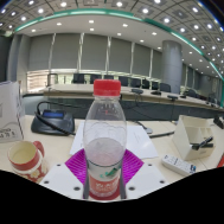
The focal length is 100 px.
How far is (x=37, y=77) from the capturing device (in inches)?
148.73

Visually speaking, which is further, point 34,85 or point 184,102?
point 34,85

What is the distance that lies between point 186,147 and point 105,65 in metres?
5.047

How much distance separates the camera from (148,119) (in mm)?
1851

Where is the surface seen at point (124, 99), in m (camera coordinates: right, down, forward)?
(0.185, -0.182, 1.590)

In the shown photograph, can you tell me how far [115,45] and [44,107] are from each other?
14.355ft

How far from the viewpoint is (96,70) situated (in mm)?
4649

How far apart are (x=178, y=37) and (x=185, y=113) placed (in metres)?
3.099

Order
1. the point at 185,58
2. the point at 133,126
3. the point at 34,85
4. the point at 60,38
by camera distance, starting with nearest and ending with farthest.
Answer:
the point at 133,126 < the point at 60,38 < the point at 34,85 < the point at 185,58

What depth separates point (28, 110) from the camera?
223.5cm

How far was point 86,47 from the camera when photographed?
4.101 metres

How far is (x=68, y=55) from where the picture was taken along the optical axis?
394.2 cm

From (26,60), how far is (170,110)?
18.678ft

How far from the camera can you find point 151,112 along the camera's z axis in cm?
178.2

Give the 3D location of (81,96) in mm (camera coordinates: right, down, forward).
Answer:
(-462, -231, 1499)

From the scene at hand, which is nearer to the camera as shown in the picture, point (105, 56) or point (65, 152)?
point (65, 152)

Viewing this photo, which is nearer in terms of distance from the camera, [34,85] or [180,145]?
[180,145]

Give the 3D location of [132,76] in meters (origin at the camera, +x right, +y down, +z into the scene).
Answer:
(1.107, -1.902, 5.290)

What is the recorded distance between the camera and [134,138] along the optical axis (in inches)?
15.72

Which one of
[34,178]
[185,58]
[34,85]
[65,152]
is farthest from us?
[185,58]

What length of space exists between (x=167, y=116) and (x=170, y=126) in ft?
4.944

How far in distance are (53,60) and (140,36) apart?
4152 mm

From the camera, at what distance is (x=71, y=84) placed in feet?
6.733
